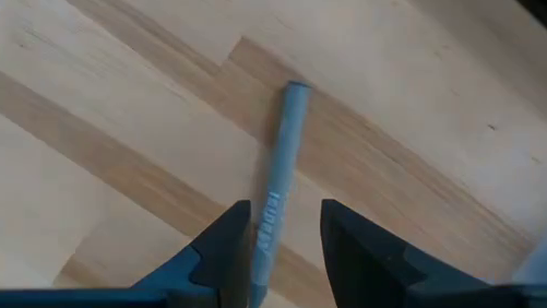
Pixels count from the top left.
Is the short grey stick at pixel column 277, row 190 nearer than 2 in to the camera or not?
no
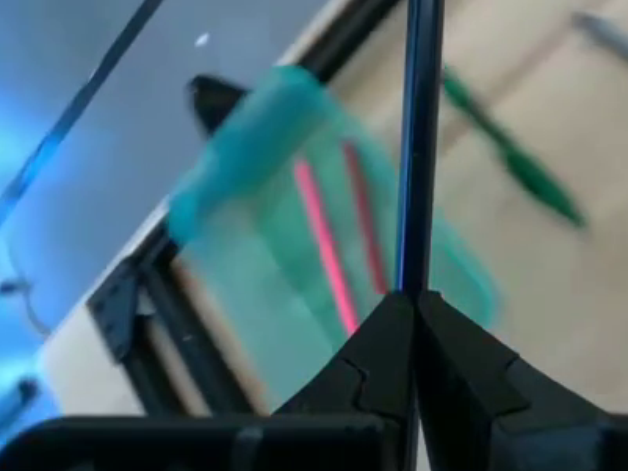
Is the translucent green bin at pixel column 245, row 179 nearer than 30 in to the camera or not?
yes
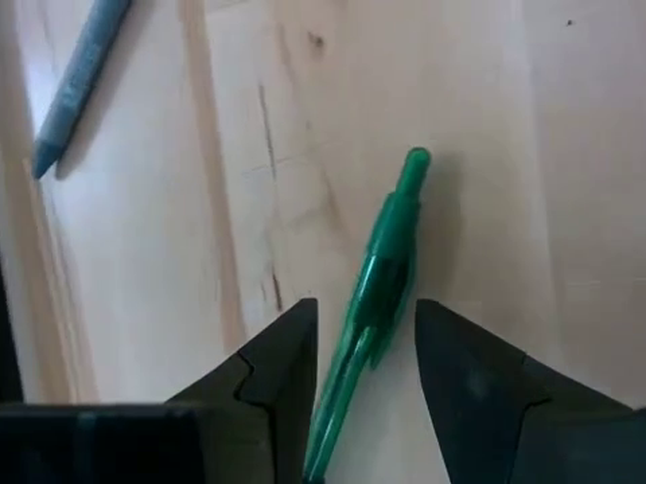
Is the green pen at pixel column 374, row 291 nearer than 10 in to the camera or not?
yes
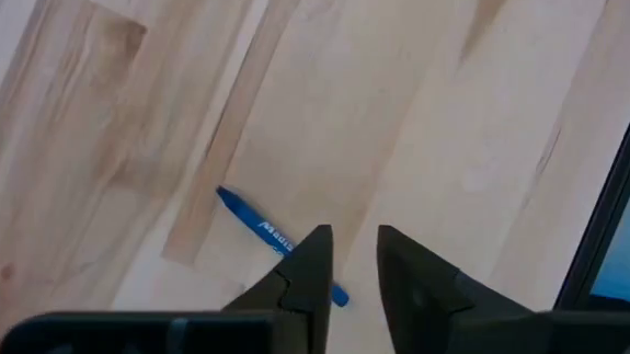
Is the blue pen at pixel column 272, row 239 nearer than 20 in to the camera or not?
yes
